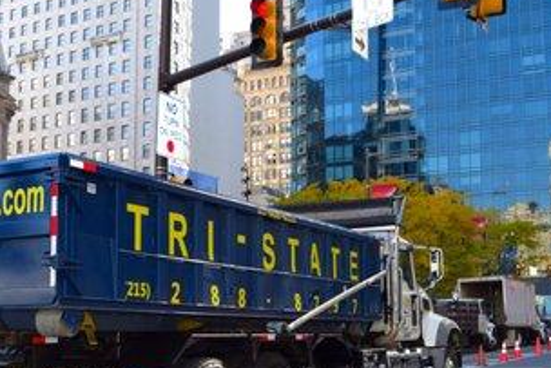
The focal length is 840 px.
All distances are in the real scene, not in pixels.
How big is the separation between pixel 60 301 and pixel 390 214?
7695 millimetres

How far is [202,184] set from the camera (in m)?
11.1

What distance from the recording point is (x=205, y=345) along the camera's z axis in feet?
27.8

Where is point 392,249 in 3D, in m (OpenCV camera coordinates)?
(1.81, 1.02, 13.21)

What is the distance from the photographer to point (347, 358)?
1171 cm

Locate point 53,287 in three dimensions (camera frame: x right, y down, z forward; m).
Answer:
(-1.85, 0.86, 6.90)

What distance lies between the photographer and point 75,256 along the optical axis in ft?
23.2

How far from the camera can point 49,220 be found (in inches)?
279

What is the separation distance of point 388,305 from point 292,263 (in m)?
3.18

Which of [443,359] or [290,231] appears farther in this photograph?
[443,359]

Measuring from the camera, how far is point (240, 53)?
14.2 meters

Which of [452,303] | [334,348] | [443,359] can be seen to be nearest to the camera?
[334,348]

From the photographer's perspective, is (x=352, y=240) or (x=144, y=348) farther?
(x=352, y=240)

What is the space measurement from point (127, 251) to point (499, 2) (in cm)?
651

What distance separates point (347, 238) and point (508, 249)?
52.6 m

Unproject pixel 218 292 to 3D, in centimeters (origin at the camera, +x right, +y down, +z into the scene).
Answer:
(-59, 112, 861)

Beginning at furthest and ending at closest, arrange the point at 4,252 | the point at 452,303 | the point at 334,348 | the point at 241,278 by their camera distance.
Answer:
1. the point at 452,303
2. the point at 334,348
3. the point at 241,278
4. the point at 4,252

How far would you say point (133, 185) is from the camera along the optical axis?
777 centimetres

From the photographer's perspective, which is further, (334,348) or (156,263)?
(334,348)

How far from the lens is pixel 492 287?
43.2m

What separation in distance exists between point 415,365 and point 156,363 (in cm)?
663

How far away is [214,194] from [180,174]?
5.95 m

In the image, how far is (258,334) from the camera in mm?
9142
